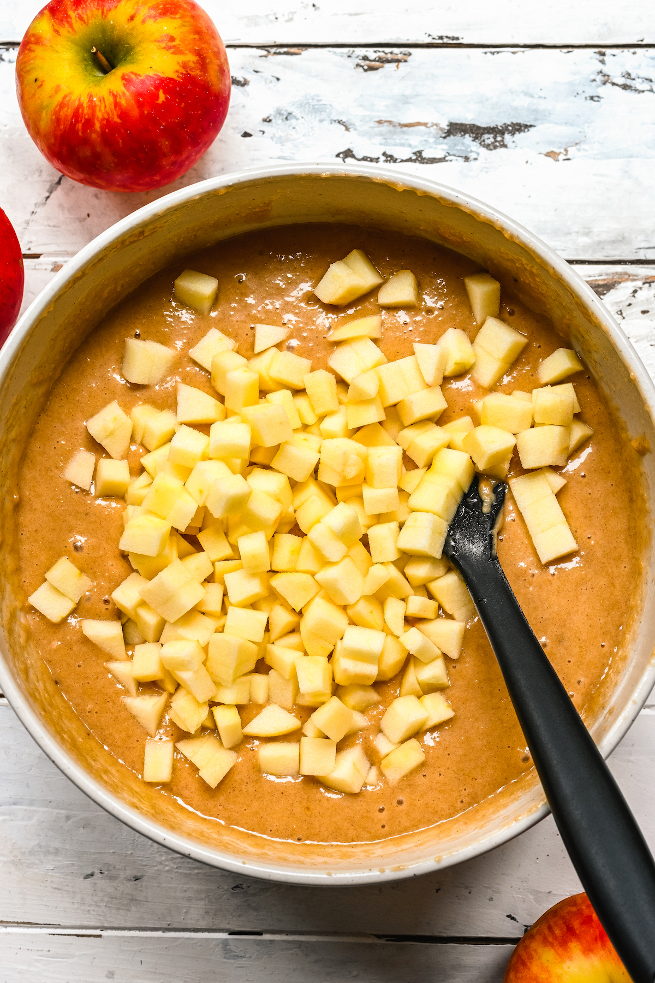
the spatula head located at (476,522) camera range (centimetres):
36.9
